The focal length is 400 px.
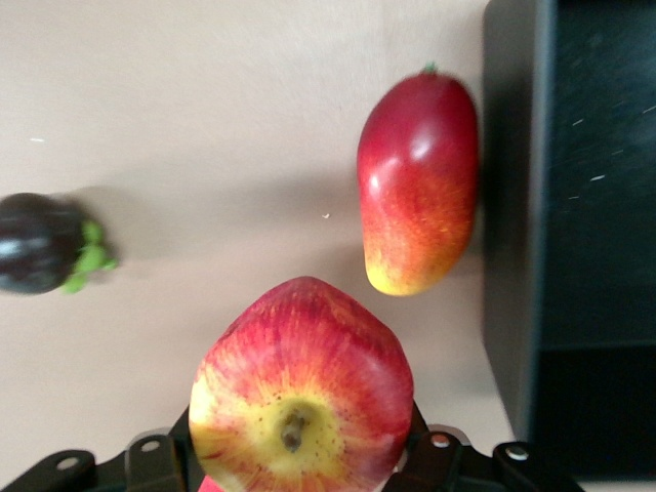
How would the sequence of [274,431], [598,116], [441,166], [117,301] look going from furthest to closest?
[117,301], [598,116], [441,166], [274,431]

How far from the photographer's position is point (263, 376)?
0.109 meters

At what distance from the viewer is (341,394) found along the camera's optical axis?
109 mm

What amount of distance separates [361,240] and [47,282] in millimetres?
194

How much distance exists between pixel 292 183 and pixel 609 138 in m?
0.187

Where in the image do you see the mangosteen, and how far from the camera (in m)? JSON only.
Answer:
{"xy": [40, 243], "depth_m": 0.226}

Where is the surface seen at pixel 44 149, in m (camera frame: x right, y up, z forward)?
(-0.186, 0.066, 0.255)

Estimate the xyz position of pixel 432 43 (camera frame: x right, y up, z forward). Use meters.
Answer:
(0.056, 0.115, 0.219)

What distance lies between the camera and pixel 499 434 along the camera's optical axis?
0.301 metres

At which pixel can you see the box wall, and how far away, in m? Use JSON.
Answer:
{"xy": [513, 204], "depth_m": 0.174}

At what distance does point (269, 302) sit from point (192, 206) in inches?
6.15

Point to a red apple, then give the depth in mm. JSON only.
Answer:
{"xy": [302, 395], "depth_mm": 110}

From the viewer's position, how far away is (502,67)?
17.8 cm

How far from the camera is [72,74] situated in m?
0.238

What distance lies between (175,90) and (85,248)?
114 millimetres

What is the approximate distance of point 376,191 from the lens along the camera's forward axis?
0.657ft

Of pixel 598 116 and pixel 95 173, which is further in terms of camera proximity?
pixel 95 173

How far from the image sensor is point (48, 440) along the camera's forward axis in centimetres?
34.1

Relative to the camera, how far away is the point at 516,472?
9.6 cm

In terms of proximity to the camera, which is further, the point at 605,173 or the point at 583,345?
the point at 583,345
